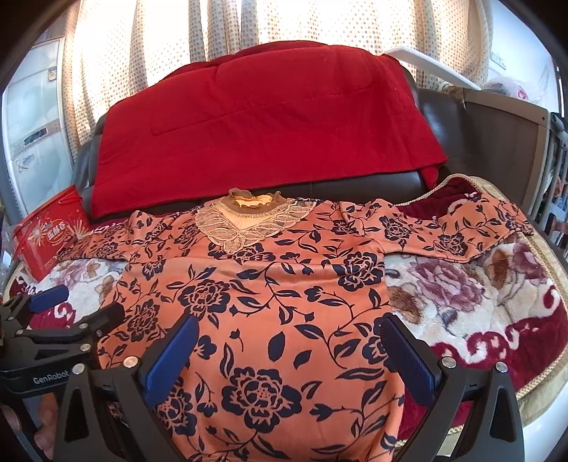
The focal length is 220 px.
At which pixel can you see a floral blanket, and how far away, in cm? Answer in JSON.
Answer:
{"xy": [461, 302], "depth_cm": 23.7}

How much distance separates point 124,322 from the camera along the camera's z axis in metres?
0.26

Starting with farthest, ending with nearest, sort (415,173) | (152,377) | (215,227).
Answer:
(415,173) > (215,227) > (152,377)

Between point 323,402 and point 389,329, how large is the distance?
0.13 meters

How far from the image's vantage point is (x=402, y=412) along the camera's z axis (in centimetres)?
14.9

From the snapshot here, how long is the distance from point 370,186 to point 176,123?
2.050 ft

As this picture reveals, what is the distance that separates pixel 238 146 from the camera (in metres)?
0.55

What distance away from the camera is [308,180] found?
20.81 inches

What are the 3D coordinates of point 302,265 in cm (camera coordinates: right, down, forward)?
(2.1, 2.3, 29.2)

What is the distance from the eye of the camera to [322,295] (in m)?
0.26

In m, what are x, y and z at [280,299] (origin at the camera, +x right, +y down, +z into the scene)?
(-0.007, 0.064, 0.263)

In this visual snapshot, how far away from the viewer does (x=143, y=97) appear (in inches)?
22.27

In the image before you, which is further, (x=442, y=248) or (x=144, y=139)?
(x=144, y=139)

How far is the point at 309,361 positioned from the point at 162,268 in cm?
26.6

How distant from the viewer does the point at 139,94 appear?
569mm

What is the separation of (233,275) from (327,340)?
149 mm

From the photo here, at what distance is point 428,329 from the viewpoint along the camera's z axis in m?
0.22

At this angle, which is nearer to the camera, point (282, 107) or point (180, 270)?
point (180, 270)

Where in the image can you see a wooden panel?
[503, 141]
